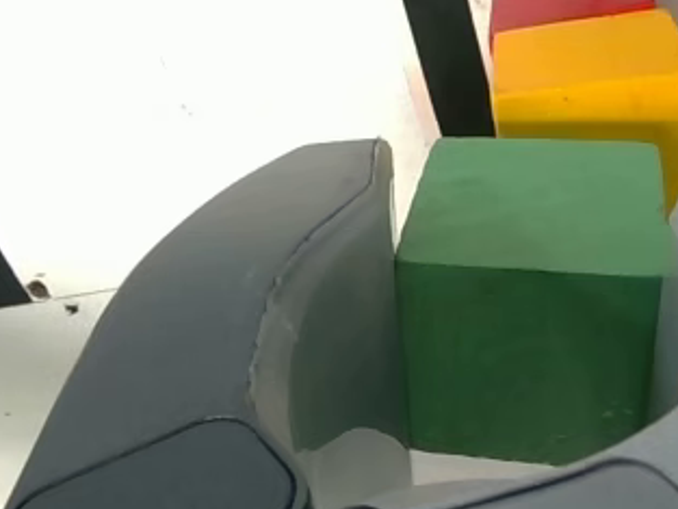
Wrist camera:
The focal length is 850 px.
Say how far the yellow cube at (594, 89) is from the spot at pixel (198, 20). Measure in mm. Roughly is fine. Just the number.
138
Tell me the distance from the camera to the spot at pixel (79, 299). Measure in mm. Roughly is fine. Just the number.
324
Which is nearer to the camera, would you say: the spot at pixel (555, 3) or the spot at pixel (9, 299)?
spot at pixel (555, 3)
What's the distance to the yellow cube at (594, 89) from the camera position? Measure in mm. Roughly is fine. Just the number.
158
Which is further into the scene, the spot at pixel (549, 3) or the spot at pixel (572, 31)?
spot at pixel (549, 3)
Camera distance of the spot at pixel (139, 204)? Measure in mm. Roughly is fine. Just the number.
295
